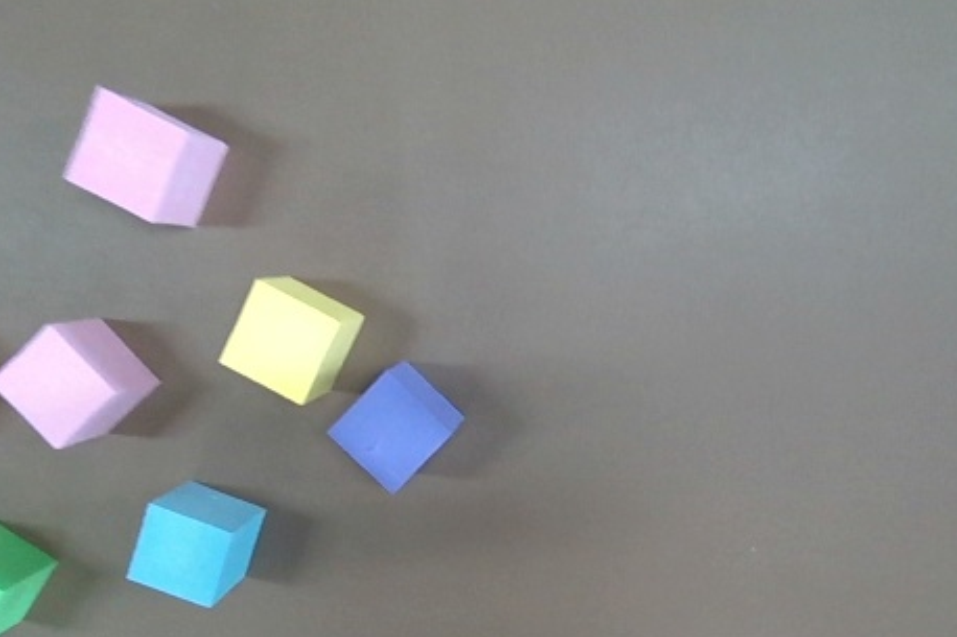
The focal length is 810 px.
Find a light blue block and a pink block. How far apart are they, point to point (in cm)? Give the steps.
Light blue block: pixel (197, 531), depth ≈ 55.1 cm
Pink block: pixel (138, 155), depth ≈ 50.3 cm
Gap across the image ≈ 24.3 cm
Depth gap = 55.1 − 50.3 = 4.8 cm
Total distance = √(gap across the image² + depth gap²) = √(24.3² + 4.8²) = 24.8 cm
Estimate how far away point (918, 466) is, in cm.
59.5
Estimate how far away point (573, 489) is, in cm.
60.2
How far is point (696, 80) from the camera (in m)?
0.55
